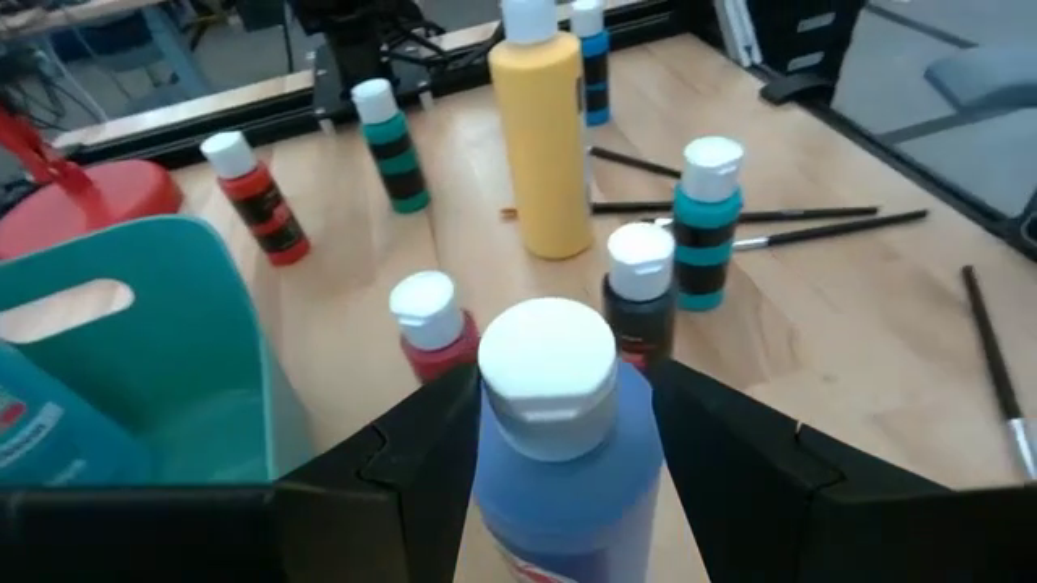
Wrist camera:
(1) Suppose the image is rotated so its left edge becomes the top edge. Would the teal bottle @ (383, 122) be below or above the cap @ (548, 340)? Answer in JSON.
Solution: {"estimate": "above"}
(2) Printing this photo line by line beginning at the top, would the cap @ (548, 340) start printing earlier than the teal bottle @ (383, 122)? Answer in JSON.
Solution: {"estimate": "no"}
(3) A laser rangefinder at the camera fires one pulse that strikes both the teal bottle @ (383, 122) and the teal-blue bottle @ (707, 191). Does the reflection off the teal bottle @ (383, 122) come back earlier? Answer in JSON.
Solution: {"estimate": "no"}
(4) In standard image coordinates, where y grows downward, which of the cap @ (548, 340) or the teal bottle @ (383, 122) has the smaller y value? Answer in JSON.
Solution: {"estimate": "the teal bottle"}
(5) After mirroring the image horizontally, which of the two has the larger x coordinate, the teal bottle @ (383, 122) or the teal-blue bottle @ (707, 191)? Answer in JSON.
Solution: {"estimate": "the teal bottle"}
